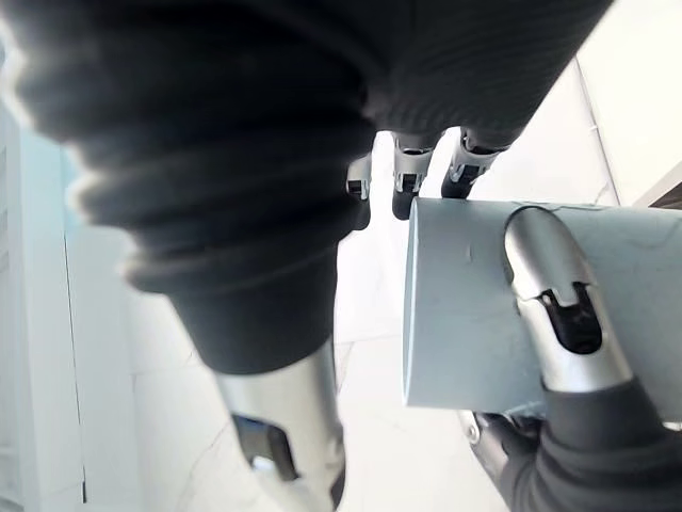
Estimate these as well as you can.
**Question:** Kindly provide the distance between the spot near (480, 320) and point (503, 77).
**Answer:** 2.8 inches

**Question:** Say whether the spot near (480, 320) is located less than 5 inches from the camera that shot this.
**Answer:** yes

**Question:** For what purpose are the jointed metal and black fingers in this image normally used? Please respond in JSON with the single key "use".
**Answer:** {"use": "grasping and manipulating objects"}

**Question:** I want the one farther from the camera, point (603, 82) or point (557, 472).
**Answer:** point (603, 82)

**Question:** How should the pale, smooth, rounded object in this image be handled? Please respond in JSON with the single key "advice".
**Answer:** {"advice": "Hold it from opposite sides with a steady, moderate grip, so that it neither slips nor is squeezed out of shape."}

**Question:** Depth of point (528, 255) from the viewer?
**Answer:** 3.7 inches

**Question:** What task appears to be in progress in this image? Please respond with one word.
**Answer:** Grasping

